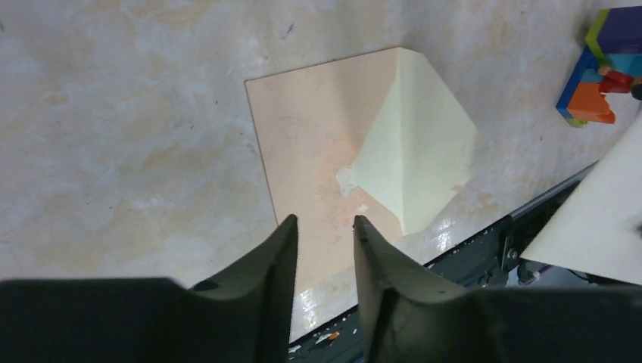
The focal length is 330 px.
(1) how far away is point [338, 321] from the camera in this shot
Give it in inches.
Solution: 11.4 in
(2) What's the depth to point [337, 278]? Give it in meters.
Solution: 0.271 m
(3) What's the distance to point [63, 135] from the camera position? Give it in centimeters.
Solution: 14.3 cm
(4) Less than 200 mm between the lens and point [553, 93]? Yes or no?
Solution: no
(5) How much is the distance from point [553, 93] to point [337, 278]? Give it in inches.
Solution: 12.4 in
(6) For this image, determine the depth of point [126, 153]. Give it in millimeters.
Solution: 159 mm
